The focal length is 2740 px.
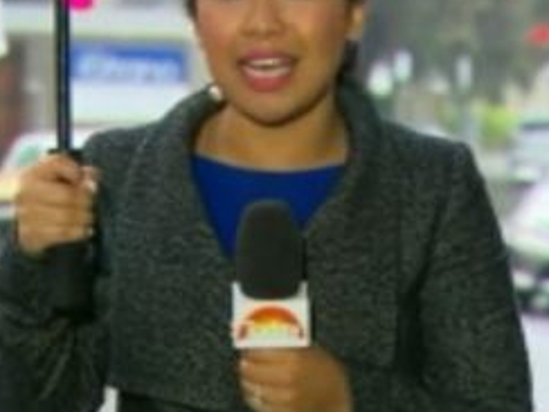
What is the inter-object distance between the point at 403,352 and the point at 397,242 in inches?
5.1

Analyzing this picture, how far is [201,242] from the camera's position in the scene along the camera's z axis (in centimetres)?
309

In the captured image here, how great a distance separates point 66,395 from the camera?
3143 mm

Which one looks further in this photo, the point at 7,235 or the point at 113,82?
the point at 113,82

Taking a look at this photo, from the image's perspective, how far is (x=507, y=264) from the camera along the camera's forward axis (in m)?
3.17

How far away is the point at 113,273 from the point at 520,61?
53773 millimetres

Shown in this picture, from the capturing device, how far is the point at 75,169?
3.08 m

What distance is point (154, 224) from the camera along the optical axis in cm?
311

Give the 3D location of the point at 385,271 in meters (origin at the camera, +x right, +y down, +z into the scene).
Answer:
(0.13, 0.07, 3.09)

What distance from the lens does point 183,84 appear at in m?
37.6

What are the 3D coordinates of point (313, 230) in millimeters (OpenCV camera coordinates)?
(44, 28, 3084)

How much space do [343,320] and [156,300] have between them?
0.21 meters

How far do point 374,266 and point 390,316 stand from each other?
0.06m

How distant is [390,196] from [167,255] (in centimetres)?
26

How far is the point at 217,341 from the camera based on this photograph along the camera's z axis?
120 inches

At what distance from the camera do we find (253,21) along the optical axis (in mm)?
3140

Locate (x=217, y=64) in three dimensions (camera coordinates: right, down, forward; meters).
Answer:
(-0.07, -0.16, 3.16)

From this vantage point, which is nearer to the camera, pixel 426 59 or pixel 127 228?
pixel 127 228

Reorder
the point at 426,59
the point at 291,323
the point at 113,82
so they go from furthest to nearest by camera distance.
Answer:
the point at 426,59
the point at 113,82
the point at 291,323

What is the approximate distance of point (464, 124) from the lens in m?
59.9

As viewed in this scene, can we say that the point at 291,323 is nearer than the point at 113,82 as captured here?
Yes

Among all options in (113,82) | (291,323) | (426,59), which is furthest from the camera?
(426,59)

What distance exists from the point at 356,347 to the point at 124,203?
320 mm
